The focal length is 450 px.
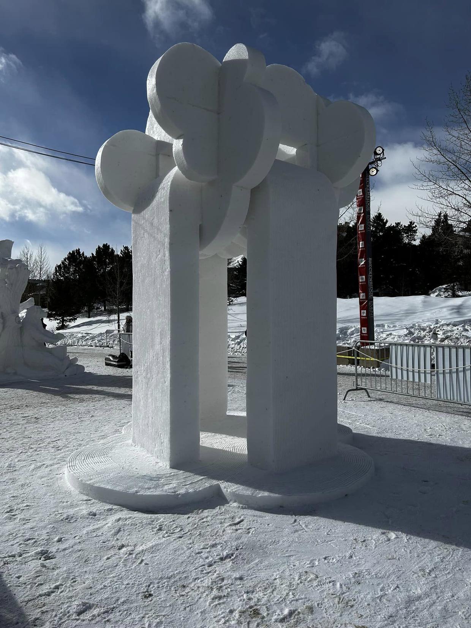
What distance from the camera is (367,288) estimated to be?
47.1 feet

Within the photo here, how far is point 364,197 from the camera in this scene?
47.2 feet

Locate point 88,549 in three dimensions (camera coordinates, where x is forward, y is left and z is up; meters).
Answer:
(3.10, 1.01, -1.62)

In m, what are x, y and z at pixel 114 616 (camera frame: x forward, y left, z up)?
(2.41, 0.64, -1.62)

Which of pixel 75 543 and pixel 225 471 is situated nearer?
pixel 75 543

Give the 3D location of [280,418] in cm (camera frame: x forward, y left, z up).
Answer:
(427, -43, -99)

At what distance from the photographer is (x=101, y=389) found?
10.6 m

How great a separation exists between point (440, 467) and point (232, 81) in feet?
14.5

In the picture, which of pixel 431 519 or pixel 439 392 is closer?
pixel 431 519

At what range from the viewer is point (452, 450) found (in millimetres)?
5410

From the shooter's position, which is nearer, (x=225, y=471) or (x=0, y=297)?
(x=225, y=471)

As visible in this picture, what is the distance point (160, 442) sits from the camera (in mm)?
4484

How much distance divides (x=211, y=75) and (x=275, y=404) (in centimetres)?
322

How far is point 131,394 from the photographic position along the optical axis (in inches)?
389

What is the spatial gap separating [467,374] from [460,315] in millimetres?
13091

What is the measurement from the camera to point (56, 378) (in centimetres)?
1251

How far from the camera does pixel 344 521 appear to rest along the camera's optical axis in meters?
3.49

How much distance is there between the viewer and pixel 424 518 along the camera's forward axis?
3.53 metres

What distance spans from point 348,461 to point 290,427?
806mm

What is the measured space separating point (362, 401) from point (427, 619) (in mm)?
6387

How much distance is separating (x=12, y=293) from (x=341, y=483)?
11.8 m

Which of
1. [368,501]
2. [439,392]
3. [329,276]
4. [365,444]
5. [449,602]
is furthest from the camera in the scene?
[439,392]

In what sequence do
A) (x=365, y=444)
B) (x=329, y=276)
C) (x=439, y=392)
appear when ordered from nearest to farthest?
(x=329, y=276) < (x=365, y=444) < (x=439, y=392)
